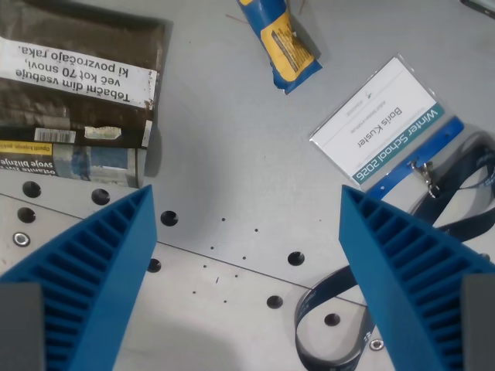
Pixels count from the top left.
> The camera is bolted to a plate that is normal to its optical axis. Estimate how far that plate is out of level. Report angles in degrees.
~23 deg.
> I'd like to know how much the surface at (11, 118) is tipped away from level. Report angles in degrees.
~19 deg.
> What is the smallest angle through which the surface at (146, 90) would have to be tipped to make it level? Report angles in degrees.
~6 deg.
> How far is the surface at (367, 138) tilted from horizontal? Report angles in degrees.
~1 deg.
